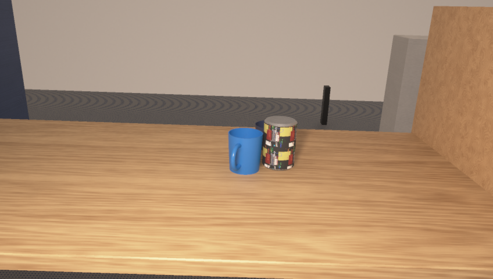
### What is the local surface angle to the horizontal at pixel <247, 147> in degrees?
87

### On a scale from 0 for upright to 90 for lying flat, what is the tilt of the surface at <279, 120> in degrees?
90

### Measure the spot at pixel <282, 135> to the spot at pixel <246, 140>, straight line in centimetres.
8.3

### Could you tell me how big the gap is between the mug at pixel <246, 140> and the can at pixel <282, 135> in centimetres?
0.8

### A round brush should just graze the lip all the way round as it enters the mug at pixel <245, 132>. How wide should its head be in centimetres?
7.2

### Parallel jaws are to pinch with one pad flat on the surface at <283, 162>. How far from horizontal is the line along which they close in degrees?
0

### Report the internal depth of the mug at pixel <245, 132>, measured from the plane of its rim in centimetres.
8.2

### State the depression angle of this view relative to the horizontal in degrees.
19

